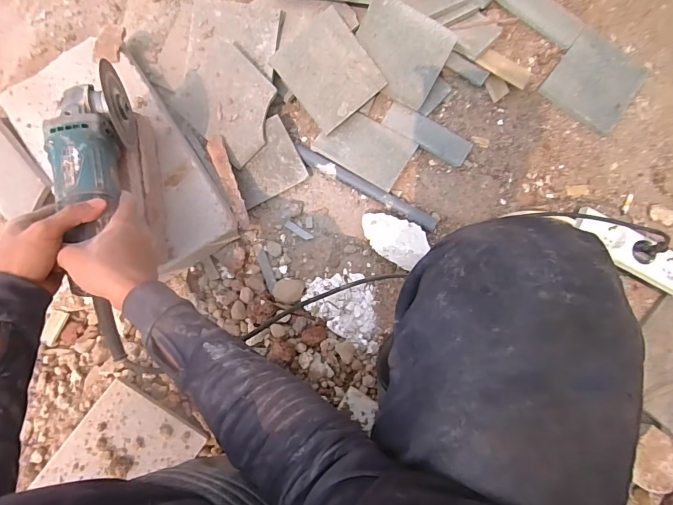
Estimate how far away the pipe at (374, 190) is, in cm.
63.1
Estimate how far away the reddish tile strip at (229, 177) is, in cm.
59.0
